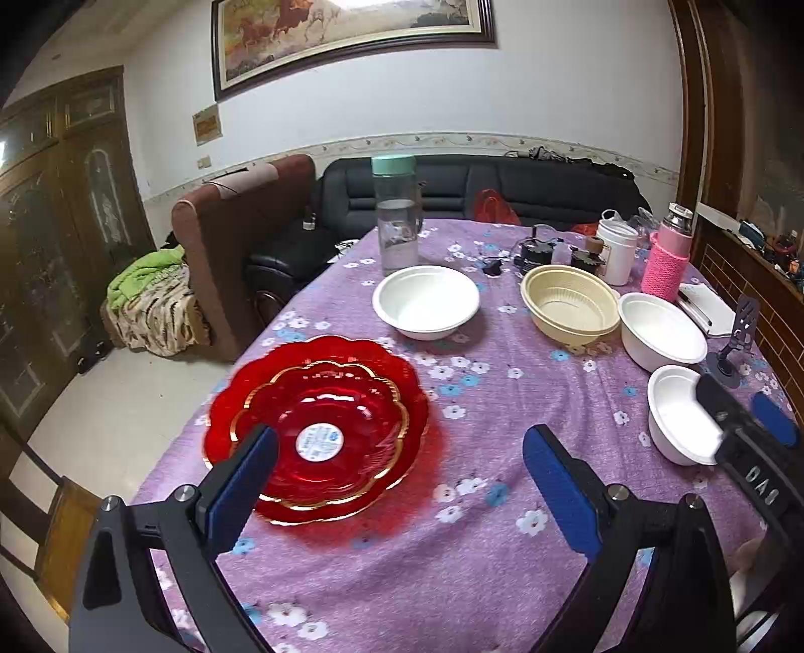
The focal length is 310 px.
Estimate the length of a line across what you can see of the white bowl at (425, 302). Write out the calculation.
Actual span ≈ 13.2 cm
Edges: (372, 303), (479, 303)
Span in the image = 479 − 372 = 107 px
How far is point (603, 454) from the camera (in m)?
0.234
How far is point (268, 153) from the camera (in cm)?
173.0
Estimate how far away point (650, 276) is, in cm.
41.6
